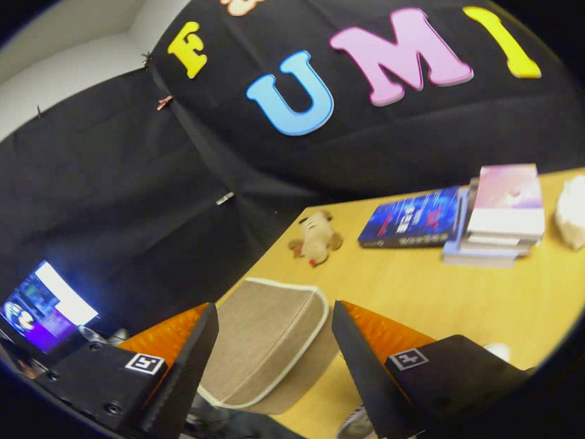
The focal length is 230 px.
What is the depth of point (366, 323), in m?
0.109
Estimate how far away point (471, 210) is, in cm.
38.8
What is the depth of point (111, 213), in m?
0.884
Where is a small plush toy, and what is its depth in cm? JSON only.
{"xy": [319, 235], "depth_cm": 69.0}
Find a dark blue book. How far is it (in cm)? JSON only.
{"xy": [410, 223], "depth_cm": 50.7}
